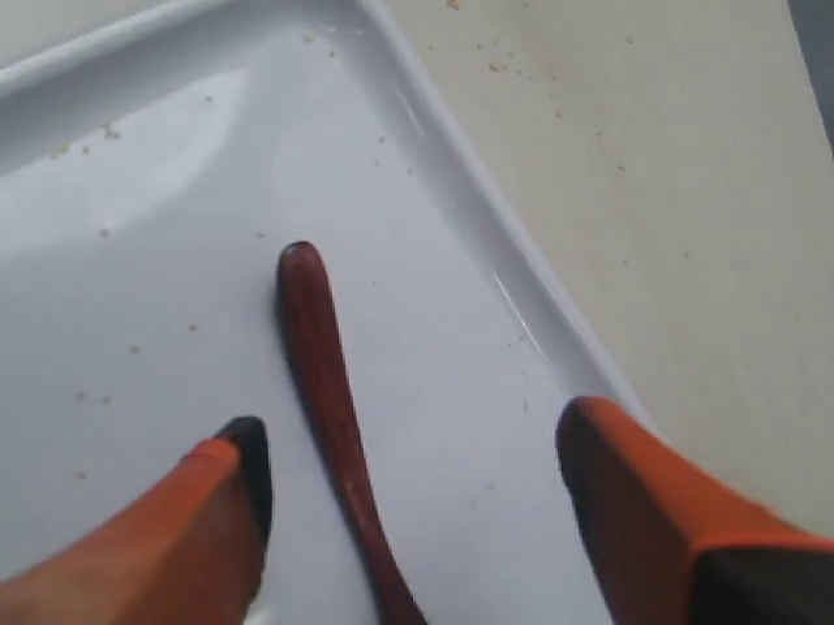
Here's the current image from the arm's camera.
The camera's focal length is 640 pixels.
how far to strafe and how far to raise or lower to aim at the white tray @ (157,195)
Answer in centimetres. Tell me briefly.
That's 7.1 cm to the left and 3.5 cm up.

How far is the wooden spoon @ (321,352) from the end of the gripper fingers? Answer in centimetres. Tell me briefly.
Looks like 6.9 cm.

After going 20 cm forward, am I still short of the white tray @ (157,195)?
No

